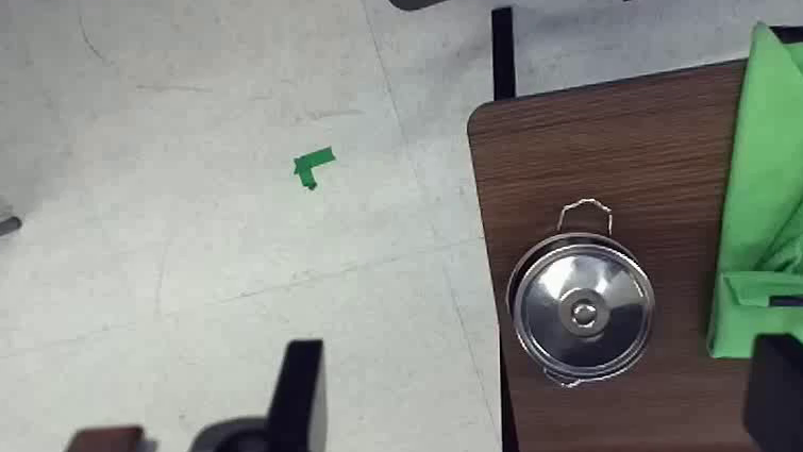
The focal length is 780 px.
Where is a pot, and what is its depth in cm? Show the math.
Location: (525, 262)
Edges: (543, 240), (620, 374)
Size in pixels = sqrt((620 - 543)**2 + (374 - 240)**2) = 155 px
Actual size ~ 11.3 cm
Distance from the camera = focal length * actual size / size in pixels = 780 * 11.3 / 155 = 56.9 cm
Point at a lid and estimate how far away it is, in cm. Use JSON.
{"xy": [585, 312], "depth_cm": 57.1}
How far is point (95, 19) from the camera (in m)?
1.362
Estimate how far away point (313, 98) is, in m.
1.334
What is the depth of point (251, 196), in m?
1.418
